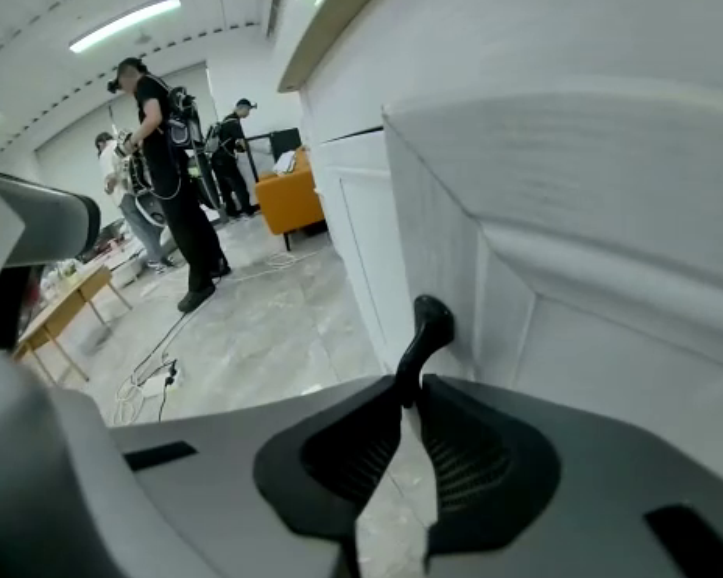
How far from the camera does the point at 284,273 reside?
1561mm

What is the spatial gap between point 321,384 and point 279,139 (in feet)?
10.81

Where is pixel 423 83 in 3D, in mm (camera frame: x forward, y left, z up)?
(98, -29, 112)

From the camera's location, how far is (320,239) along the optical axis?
6.318ft

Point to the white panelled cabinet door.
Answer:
(655,273)

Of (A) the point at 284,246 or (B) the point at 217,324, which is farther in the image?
(A) the point at 284,246

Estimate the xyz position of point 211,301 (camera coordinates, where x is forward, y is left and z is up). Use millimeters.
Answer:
(1498, 1001, -97)

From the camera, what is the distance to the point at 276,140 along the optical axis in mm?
2866

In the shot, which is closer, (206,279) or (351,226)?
(351,226)

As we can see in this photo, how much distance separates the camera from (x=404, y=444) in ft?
1.85

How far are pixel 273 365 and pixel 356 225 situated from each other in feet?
2.62

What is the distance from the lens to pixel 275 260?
70.26 inches

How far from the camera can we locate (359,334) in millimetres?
948

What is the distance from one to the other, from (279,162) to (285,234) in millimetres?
1741

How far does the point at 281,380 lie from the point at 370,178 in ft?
2.73

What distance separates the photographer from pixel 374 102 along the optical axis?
0.15 metres

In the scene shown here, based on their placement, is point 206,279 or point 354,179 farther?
point 206,279

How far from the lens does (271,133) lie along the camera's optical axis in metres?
2.80
